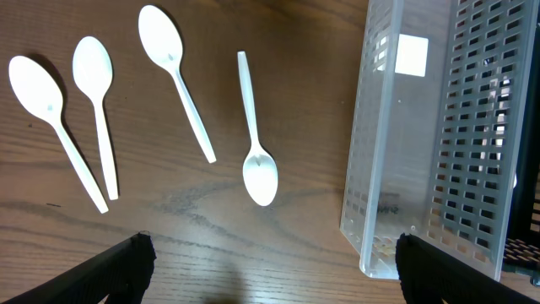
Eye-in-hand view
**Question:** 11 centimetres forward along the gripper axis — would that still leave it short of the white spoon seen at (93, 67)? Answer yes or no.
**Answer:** yes

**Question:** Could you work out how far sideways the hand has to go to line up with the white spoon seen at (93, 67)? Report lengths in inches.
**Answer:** Roughly 7.1 inches to the left for the white spoon seen at (93, 67).

